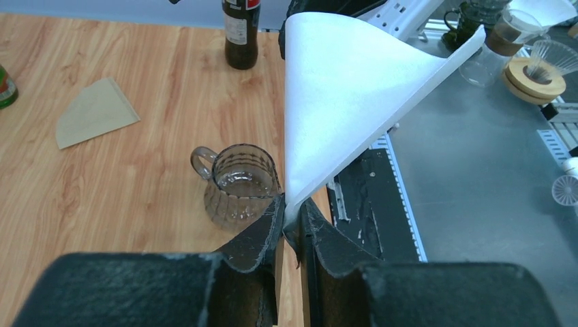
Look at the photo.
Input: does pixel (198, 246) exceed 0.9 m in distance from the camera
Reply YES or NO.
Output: NO
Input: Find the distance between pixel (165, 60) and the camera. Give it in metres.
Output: Somewhere near 0.56 m.
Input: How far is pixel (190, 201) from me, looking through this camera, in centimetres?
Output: About 42 cm.
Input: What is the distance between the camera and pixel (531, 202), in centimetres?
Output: Estimated at 51 cm.
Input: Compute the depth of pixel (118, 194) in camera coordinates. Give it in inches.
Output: Looks like 16 in.
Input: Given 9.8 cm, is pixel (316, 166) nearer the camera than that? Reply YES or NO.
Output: NO
